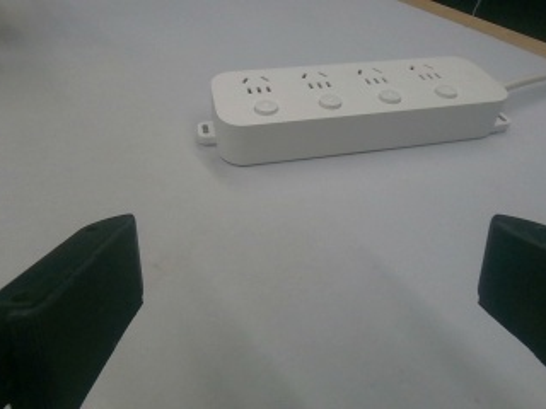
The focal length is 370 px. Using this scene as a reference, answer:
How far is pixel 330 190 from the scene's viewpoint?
227 millimetres

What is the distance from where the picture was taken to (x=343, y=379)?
0.15m

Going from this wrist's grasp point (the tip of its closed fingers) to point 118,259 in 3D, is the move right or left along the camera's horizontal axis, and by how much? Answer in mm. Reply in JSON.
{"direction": "left", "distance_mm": 40}

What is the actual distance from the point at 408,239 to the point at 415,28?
0.999 feet

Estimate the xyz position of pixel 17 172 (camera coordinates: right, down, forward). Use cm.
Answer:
(-15.7, -1.9, 22.4)

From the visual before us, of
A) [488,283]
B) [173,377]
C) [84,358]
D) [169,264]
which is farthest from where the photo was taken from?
[169,264]

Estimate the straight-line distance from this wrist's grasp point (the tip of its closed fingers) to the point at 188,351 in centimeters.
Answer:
8.2

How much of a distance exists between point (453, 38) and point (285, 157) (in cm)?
27.7

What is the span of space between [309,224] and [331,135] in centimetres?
6.3

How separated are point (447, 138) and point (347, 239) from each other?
121mm

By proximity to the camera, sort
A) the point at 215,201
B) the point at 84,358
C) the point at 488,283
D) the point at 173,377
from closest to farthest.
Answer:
the point at 84,358 < the point at 488,283 < the point at 173,377 < the point at 215,201

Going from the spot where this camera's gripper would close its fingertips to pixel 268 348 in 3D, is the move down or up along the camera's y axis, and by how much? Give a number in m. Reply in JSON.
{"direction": "down", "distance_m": 0.055}

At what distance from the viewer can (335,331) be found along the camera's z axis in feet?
0.54

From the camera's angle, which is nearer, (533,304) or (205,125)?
(533,304)

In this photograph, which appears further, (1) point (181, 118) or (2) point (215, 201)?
(1) point (181, 118)

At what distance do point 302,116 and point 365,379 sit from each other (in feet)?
0.48

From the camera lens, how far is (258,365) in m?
0.15

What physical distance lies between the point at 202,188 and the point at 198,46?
0.637 ft

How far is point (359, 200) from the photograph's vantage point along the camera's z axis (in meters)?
0.22

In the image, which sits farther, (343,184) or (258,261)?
(343,184)

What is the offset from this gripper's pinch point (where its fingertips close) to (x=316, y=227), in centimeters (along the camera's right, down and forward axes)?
(1.7, 0.6, 9.4)

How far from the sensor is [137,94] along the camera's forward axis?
0.29m

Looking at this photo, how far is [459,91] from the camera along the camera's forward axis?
0.26 m

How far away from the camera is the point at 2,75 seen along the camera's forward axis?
300 mm

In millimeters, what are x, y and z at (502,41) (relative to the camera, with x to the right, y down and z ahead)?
(241, -171, 390)

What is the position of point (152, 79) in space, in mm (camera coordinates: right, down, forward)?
(-101, -105, 308)

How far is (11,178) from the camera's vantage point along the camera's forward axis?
220 mm
